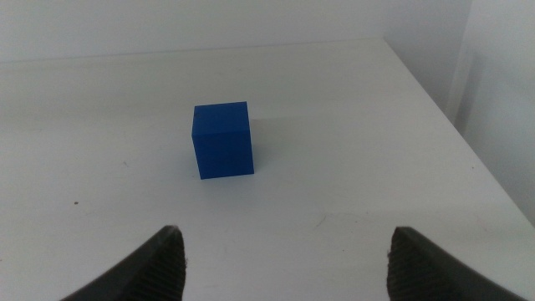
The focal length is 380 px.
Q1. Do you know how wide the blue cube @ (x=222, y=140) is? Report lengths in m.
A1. 0.050

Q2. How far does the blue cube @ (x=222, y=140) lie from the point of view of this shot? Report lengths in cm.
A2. 32.9

